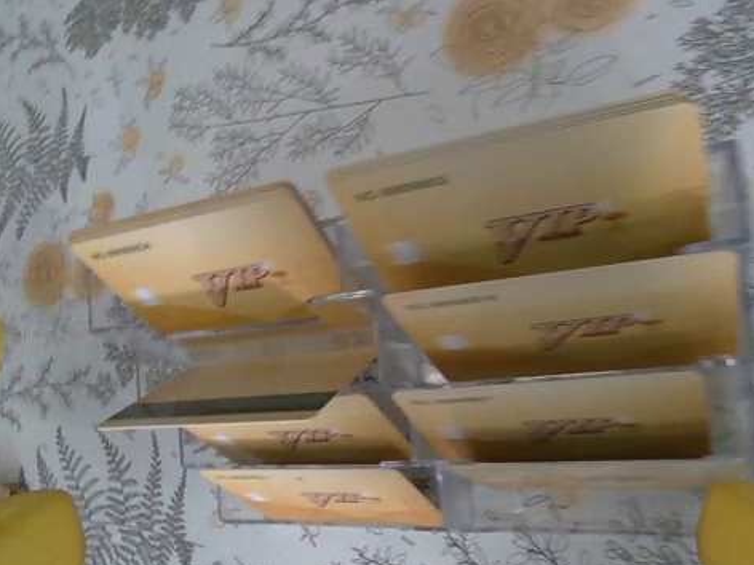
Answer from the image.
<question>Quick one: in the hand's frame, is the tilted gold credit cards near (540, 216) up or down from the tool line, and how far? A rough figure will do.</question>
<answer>The gripper should go 2 cm up.</answer>
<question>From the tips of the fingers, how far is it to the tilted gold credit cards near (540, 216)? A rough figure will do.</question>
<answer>9 cm from the fingertips.</answer>
